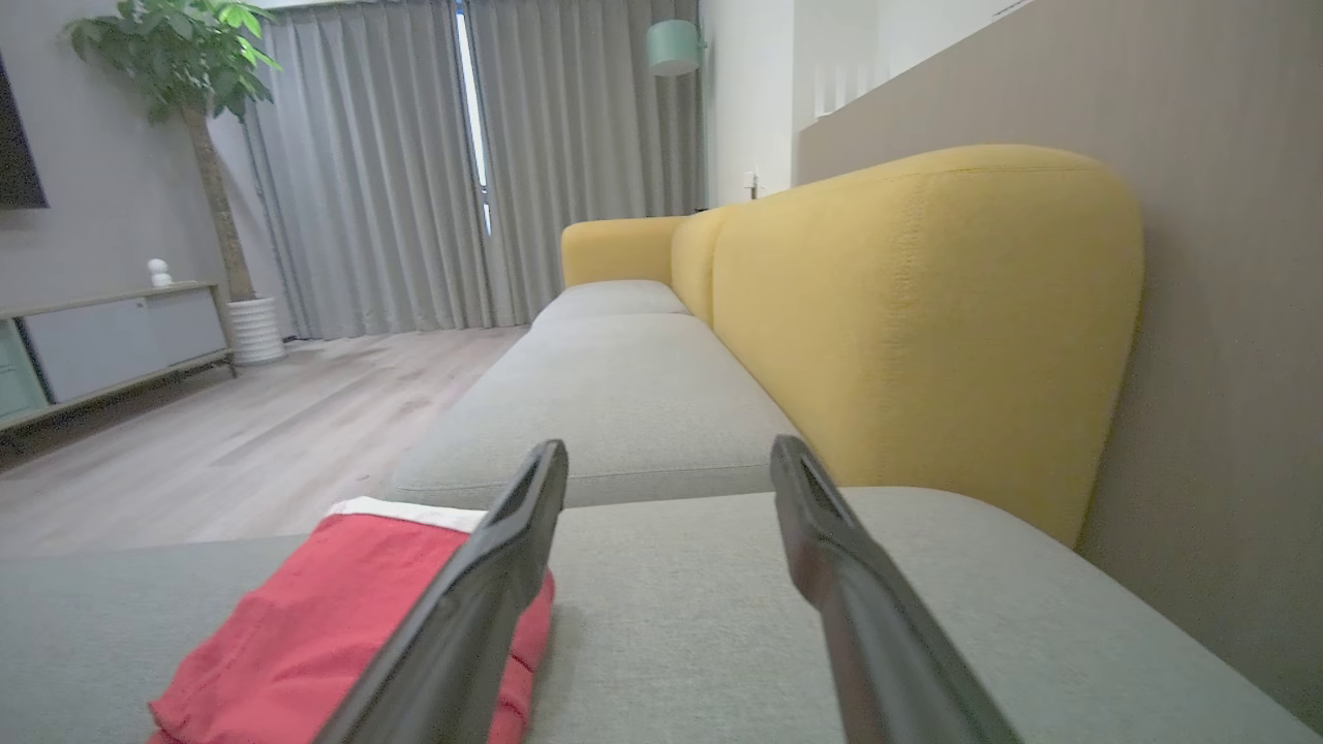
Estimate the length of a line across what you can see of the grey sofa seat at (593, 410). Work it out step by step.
Actual size: about 50.6 cm
Endpoints: (435, 423), (768, 397)
Size in pixels = sqrt((768 - 435)^2 + (423 - 397)^2) = 334 px
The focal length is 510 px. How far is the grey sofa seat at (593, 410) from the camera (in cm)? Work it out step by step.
Depth = focal length * actual size / size in pixels = 510 * 50.6 / 334 = 77.3 cm
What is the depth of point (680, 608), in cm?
31.8
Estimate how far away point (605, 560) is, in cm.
37.1
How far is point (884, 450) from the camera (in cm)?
59.0
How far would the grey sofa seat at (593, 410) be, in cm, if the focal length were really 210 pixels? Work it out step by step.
Depth = focal length * actual size / size in pixels = 210 * 50.6 / 334 = 31.8 cm
